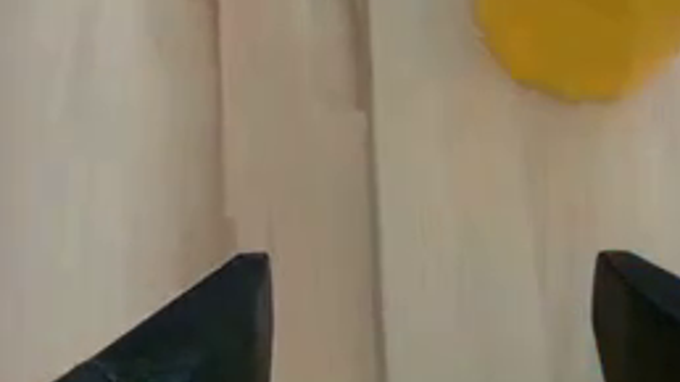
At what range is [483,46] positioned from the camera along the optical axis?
299 millimetres

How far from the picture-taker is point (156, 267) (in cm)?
39.0

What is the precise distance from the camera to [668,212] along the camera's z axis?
28.0 centimetres

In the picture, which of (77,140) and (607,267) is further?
(77,140)

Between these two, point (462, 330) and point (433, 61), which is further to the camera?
point (433, 61)

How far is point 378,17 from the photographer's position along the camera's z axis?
29.5cm

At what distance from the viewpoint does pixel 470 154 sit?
27.6 centimetres

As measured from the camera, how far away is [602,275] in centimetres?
10.7

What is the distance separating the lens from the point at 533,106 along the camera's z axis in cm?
29.0

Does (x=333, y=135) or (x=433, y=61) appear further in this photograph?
(x=333, y=135)

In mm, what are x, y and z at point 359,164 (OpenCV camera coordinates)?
(11, -14, 438)

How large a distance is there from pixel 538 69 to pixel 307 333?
0.556 feet

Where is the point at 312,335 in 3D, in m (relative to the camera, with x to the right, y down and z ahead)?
(-0.012, 0.065, 0.391)

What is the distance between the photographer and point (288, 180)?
425mm

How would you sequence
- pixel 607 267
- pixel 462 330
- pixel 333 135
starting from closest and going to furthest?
pixel 607 267, pixel 462 330, pixel 333 135

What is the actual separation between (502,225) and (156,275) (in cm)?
18.2

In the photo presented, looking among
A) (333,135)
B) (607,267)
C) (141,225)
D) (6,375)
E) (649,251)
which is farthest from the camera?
(333,135)

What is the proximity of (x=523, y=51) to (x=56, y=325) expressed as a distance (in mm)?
225

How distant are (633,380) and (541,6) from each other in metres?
0.190

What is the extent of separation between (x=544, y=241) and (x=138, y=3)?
0.922ft

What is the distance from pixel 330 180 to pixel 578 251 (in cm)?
18.3

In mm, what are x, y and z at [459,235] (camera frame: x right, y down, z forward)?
(37, 13, 261)

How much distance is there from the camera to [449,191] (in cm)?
26.8
